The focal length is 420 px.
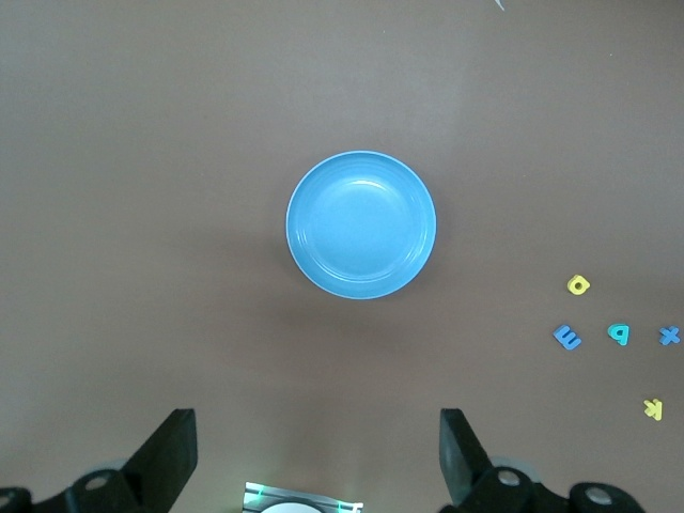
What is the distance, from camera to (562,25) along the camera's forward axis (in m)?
0.51

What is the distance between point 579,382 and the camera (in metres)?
0.62

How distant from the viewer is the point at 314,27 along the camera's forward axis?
1.679 ft

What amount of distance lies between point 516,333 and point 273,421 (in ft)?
1.29

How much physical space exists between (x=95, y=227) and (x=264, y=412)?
36.5 cm

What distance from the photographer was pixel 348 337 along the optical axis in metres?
0.61

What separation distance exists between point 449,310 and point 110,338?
1.648ft

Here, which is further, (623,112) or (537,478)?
(537,478)

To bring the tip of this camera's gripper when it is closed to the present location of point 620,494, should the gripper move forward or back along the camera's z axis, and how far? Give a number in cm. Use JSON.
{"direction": "back", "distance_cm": 7.0}

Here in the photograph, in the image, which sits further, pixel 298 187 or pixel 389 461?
pixel 389 461

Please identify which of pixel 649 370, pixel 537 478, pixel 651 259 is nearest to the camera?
pixel 651 259

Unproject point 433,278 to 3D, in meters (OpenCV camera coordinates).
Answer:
(0.124, 0.024, 0.584)

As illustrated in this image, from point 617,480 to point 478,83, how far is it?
2.131 ft

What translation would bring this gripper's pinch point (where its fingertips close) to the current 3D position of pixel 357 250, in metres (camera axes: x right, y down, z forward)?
(0.027, -0.077, 0.404)

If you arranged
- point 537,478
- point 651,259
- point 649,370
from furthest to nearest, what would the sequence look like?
point 537,478, point 649,370, point 651,259

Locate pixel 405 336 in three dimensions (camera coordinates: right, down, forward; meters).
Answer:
(0.088, 0.109, 0.605)

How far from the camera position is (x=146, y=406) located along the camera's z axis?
641mm

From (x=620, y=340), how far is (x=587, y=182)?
24.1cm

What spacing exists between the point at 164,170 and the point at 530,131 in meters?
0.49

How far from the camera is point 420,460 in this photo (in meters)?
0.66

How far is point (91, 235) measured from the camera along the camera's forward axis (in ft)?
1.90

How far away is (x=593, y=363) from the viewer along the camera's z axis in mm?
611

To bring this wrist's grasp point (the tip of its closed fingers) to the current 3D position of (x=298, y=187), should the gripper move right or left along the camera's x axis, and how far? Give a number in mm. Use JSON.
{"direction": "left", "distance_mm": 49}

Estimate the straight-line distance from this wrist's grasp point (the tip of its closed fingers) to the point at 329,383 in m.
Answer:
0.48

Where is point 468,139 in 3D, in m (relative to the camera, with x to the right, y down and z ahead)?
(0.161, -0.159, 0.540)

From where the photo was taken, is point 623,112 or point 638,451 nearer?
point 623,112

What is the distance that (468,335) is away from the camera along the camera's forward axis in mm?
603
